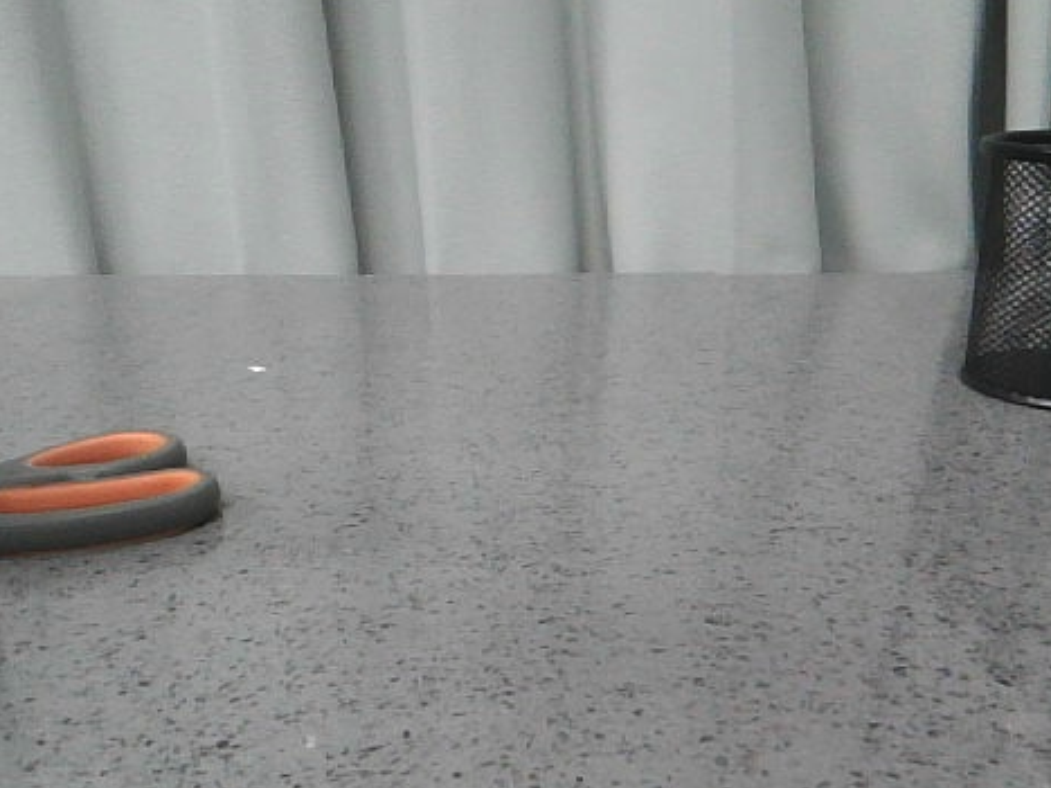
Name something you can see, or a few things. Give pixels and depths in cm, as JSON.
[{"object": "grey curtain backdrop", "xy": [237, 133], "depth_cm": 63.9}]
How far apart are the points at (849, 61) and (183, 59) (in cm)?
40.6
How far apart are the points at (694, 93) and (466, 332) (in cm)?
19.3
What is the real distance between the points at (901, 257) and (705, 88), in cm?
17.3
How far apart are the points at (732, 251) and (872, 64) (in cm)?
14.4
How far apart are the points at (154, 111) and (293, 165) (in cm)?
11.0
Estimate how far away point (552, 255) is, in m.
0.68
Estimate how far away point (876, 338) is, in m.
0.73
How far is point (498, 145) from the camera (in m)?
0.65
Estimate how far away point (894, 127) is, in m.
0.68
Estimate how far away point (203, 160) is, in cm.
69.1
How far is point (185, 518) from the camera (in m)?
0.33
